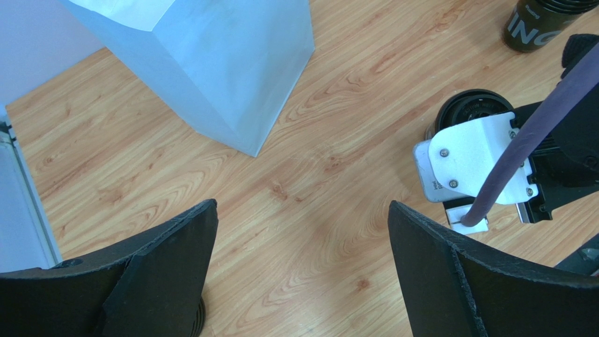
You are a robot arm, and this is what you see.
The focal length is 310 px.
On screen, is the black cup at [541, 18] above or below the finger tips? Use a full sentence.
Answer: The black cup at [541, 18] appears above the finger tips in the picture.
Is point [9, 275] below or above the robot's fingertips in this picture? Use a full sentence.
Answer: In the picture, point [9, 275] is below the robot's fingertips.
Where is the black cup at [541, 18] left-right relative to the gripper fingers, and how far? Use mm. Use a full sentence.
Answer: Measured sideways from the fingers, the position of the black cup at [541, 18] is 307 millimetres right.
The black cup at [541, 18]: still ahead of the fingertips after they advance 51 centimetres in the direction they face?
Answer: No
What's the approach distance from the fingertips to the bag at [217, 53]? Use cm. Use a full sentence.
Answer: To be level with the bag at [217, 53], the gripper must still advance 17.6 centimetres.
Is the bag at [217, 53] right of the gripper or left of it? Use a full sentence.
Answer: In the photo, the bag at [217, 53] is found to the left of the gripper.
